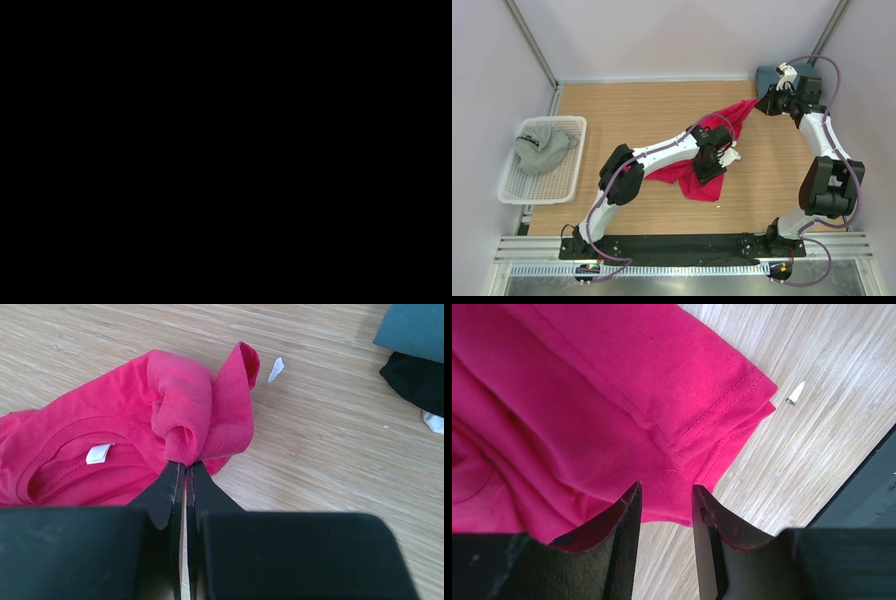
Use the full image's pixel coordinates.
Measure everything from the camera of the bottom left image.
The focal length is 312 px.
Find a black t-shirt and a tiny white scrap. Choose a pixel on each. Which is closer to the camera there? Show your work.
Black t-shirt: at (416, 383), depth: about 25.5 cm
Tiny white scrap: at (275, 368), depth: about 32.7 cm
Comparison: 25.5 < 32.7
Closer: black t-shirt
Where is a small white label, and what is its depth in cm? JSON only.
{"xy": [99, 453], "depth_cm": 34.8}
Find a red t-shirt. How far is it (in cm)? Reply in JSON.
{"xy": [189, 407], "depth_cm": 14.9}
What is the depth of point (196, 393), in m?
0.164
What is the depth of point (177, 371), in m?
0.209
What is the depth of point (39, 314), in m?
0.444
